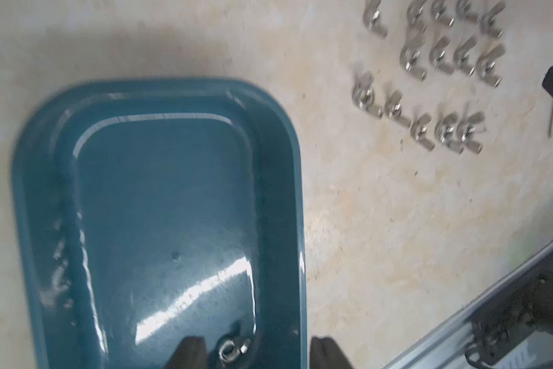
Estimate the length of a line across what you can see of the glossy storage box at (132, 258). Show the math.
Physical size ≈ 17.4 cm
Edges: (22, 262), (303, 254)
Apparent size = √((303 − 22)² + (262 − 254)²) = 281 px
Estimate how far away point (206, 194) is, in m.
0.256
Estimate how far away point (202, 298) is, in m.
0.265
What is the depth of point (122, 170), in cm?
23.6
